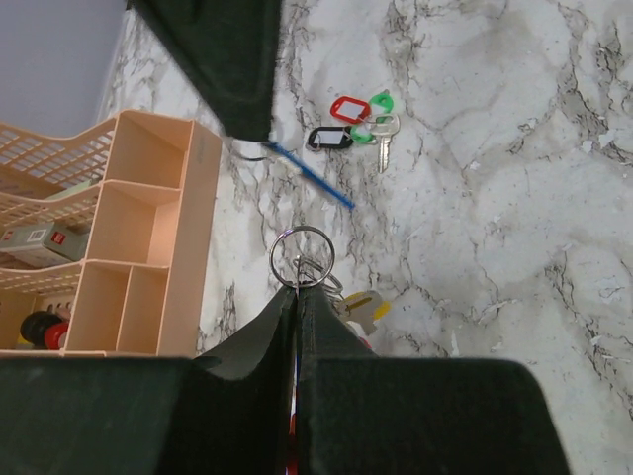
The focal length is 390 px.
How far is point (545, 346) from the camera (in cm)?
22.3
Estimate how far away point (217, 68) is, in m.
0.11
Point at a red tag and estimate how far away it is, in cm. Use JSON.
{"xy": [348, 109], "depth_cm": 34.9}
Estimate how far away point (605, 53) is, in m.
0.25
